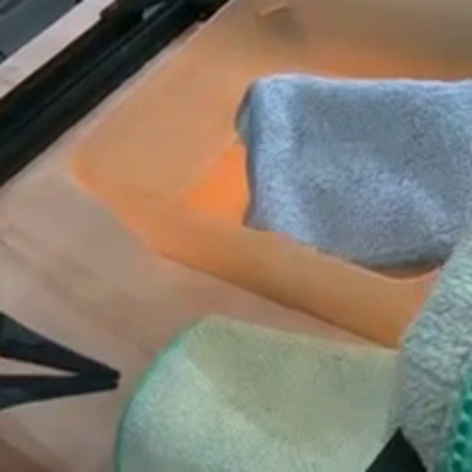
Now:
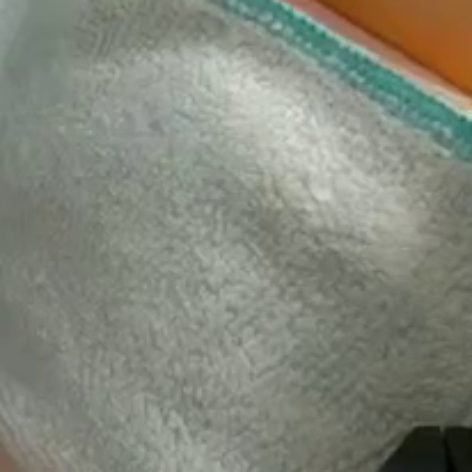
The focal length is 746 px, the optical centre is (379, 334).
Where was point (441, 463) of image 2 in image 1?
on the gripper
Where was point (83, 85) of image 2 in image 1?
out of view
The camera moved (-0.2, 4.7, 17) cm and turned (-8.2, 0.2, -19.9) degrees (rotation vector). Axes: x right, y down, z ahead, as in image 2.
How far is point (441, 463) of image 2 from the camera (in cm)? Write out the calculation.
Match in image 1: it moves with the camera, so can't triangulate
Depth by eye ~ 9.2 cm
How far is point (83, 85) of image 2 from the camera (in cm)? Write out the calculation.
Match in image 1: out of view, so can't triangulate
Depth by eye ~ 15.0 cm
